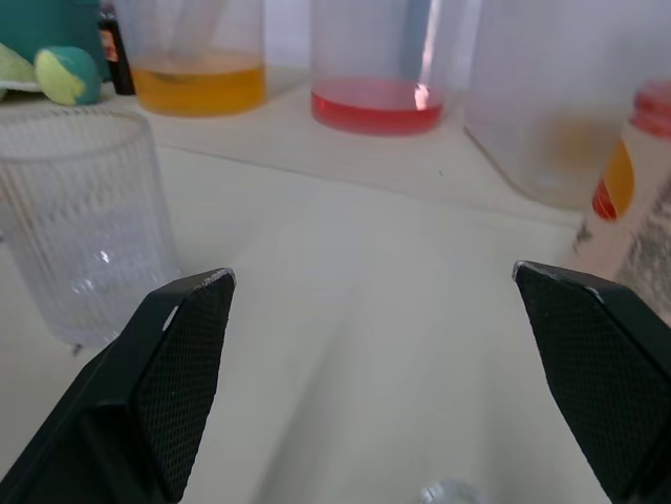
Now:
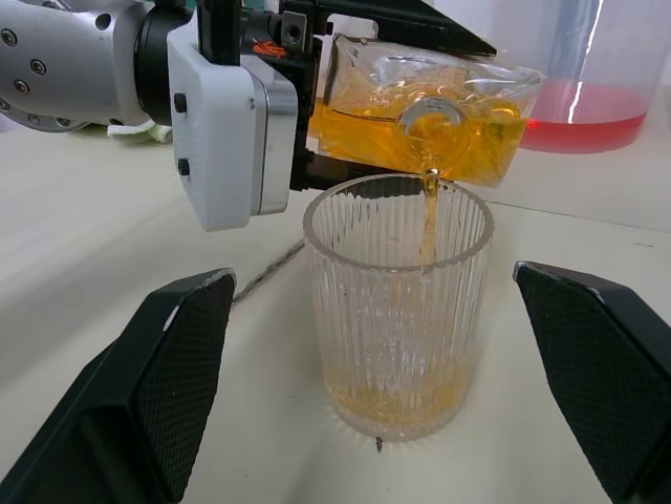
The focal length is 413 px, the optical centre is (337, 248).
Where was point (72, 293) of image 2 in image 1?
out of view
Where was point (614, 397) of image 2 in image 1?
on the gripper
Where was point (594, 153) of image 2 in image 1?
[399, 137]
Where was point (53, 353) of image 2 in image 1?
out of view
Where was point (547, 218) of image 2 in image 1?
[327, 183]
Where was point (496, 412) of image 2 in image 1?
hidden
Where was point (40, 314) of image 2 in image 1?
out of view
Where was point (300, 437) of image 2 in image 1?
out of view
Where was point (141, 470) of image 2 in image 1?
on the gripper
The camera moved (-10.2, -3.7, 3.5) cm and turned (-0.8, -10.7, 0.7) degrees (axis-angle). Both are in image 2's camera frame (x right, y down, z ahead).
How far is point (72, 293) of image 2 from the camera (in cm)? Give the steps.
In image 1: out of view, so can't triangulate
Depth by eye ≈ 26.8 cm
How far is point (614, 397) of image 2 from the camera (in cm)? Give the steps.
In image 1: it moves with the camera, so can't triangulate
Depth by eye ≈ 6.8 cm
